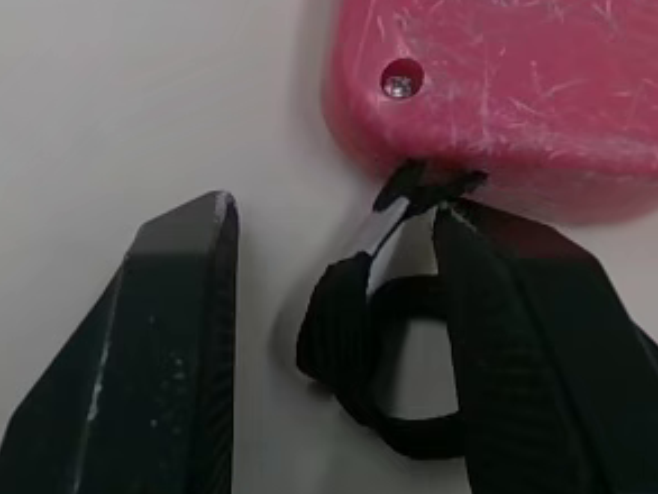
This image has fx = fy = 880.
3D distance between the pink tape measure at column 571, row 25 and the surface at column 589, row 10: 0.4 cm
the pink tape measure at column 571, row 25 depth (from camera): 10.7 cm
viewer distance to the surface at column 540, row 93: 10.2 cm
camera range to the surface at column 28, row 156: 10.8 cm
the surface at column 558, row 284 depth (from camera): 7.5 cm
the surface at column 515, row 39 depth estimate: 10.4 cm
